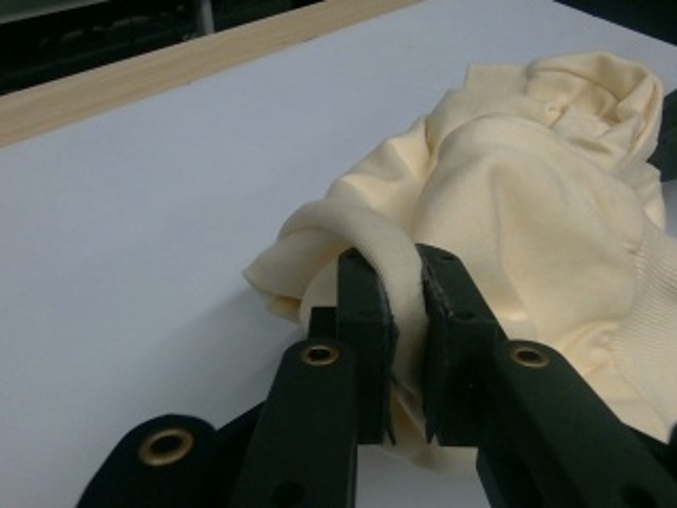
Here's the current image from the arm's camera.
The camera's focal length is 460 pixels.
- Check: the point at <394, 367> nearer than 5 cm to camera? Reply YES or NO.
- NO
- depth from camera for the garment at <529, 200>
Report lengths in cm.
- It's 12.6 cm away.
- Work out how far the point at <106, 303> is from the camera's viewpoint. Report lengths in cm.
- Somewhere near 20.4 cm.
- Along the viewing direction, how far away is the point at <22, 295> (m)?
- I'd estimate 0.204 m.
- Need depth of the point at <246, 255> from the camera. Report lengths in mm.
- The camera is 227 mm from the point at <246, 255>.
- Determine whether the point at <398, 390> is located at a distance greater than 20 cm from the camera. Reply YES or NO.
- NO
